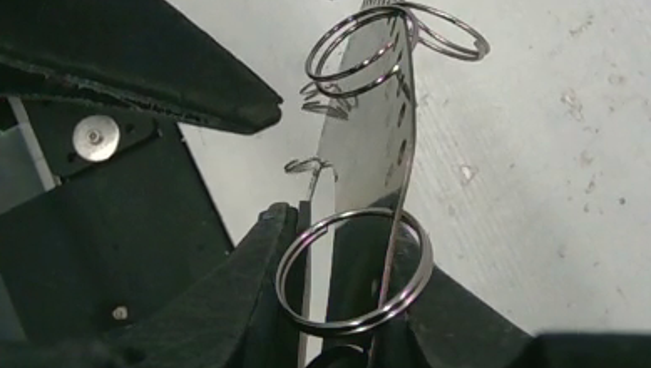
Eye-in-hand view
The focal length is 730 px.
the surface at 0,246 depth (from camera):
17.8in
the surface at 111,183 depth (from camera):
17.9in
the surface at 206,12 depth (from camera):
18.4in
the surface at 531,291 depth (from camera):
17.2in
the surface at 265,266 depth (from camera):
4.2in
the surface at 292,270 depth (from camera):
4.6in
